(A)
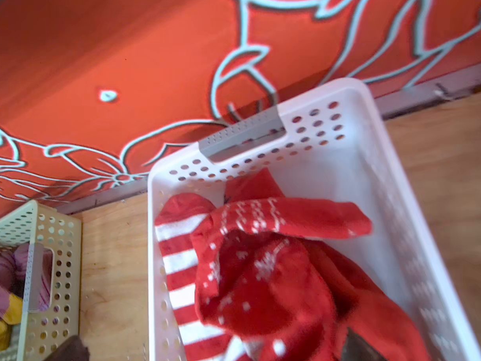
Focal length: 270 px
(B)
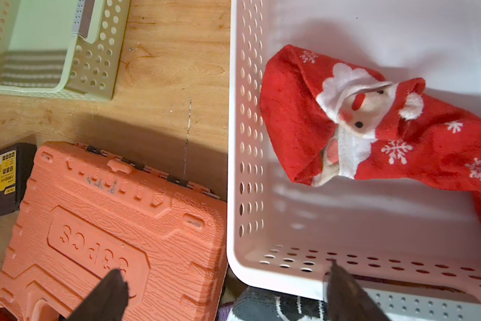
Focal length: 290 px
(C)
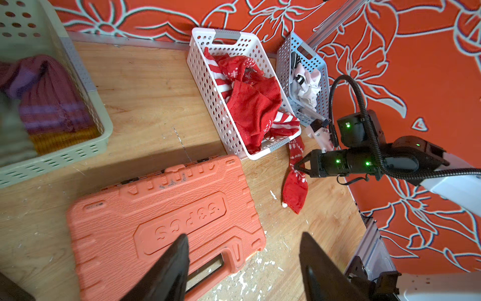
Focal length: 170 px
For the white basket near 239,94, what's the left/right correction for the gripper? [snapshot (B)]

Right by 0.3 inches.

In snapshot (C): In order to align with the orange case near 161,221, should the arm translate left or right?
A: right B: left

B

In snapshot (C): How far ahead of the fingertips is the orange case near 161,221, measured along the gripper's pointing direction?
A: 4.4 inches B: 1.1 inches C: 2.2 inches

A

